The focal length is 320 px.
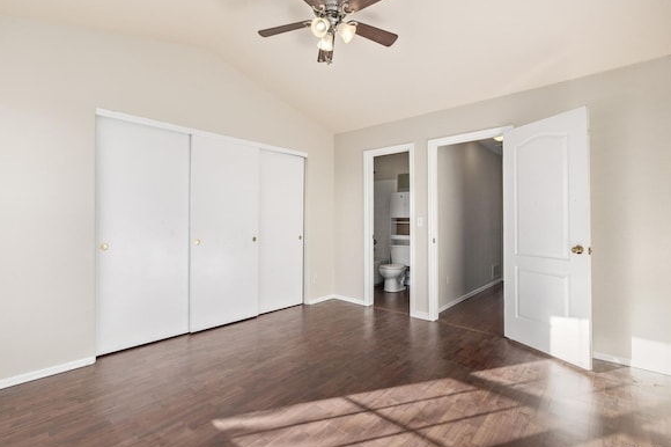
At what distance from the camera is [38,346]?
245cm

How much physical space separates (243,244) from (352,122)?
2.24 metres

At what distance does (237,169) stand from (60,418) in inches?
104

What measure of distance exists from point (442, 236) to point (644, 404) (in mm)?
2385

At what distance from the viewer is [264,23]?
291cm

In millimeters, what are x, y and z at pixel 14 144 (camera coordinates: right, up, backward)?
(-2394, 592, -2318)

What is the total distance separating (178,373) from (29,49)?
2.76m

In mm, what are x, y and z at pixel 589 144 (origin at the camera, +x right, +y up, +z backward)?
(2100, 661, -2727)

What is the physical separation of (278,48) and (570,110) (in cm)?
278

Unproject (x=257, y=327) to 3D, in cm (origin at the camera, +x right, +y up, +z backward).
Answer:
(-89, -117, -366)

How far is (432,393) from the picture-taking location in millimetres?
2305

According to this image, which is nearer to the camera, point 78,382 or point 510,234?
point 78,382

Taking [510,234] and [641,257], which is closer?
[641,257]

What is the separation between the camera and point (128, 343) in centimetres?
300

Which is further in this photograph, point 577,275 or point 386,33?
point 577,275

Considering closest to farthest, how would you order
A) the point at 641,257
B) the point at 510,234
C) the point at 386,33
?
the point at 386,33 < the point at 641,257 < the point at 510,234

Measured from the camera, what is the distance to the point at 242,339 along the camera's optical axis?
10.8ft

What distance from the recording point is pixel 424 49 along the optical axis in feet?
9.63

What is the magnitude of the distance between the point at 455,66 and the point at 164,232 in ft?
10.7

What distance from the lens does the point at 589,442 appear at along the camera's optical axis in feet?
5.99

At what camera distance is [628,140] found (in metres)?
2.76

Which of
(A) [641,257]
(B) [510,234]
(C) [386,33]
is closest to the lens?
(C) [386,33]

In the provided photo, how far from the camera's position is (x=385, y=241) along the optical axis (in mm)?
6087
